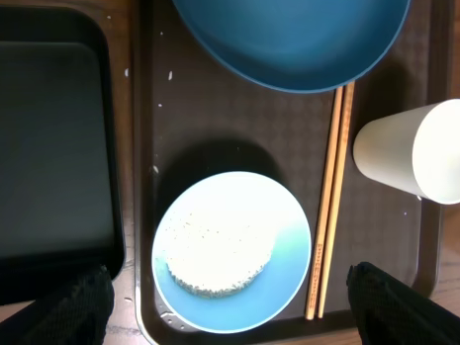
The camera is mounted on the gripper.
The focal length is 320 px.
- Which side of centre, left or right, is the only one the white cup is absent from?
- Left.
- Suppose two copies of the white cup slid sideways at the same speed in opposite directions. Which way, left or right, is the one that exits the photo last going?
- Left.
